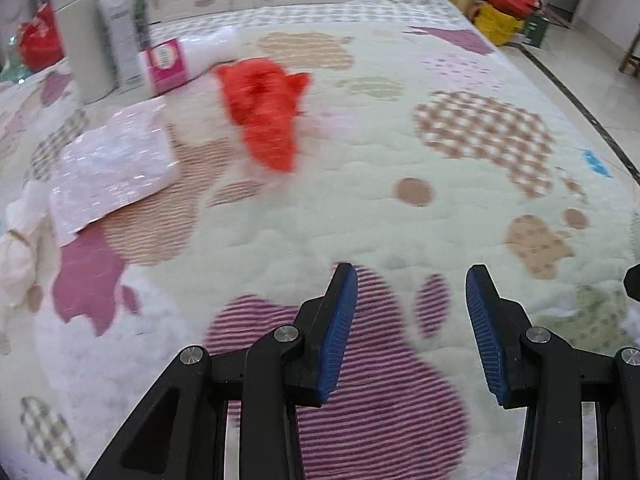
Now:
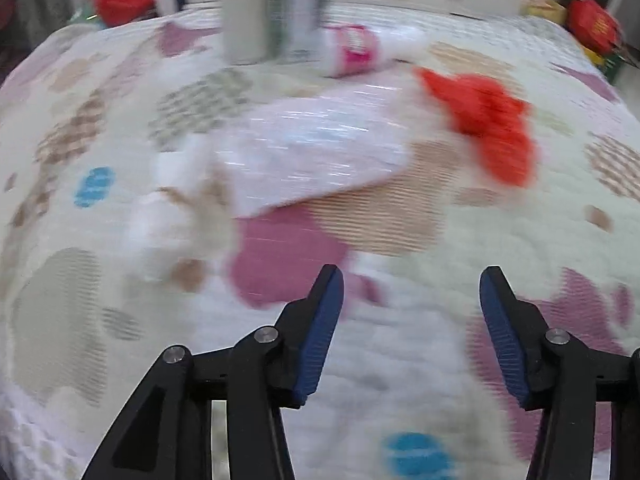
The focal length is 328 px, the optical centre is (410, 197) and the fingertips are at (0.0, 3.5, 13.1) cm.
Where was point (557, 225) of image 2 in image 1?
[340, 209]
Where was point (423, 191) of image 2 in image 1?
[191, 195]
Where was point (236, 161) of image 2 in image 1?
[56, 197]
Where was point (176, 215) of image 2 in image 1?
[19, 250]
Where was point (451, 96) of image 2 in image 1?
[225, 89]
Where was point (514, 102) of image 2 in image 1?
[289, 78]
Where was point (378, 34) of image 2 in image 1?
[187, 43]
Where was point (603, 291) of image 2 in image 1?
[399, 286]
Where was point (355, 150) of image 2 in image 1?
[127, 168]
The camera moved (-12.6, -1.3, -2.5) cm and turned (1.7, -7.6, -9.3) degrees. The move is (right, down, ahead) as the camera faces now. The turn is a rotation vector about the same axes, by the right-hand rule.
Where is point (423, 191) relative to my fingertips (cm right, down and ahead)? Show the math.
Match in image 1: (191, 195)
Lens distortion: too large to triangulate
Depth by eye ≈ 22.0 cm
Right of the camera = (x − centre x) × depth ÷ focal length = (423 − 410) × 22.0 ÷ 328 = 0.9 cm
Down from the camera = (y − centre y) × depth ÷ focal length = (191 − 197) × 22.0 ÷ 328 = -0.4 cm
Offset = (right, down, depth) − fingertips = (0.9, -0.4, 22.0) − (0.0, 3.5, 13.1) = (0.9, -3.9, 8.9) cm
If I closed now, would that point be between the fingertips? no
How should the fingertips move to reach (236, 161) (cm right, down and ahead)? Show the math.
Match in image 1: (56, 197)
Lens distortion: too large to triangulate
Depth by eye ≈ 18.9 cm
Right of the camera ≈ -11.2 cm
Down from the camera ≈ -2.3 cm
Offset = (right, down, depth) − fingertips = (-11.2, -2.3, 18.9) − (0.0, 3.5, 13.1) = (-11.2, -5.8, 5.8) cm
If I closed now, would that point be between the fingertips? no
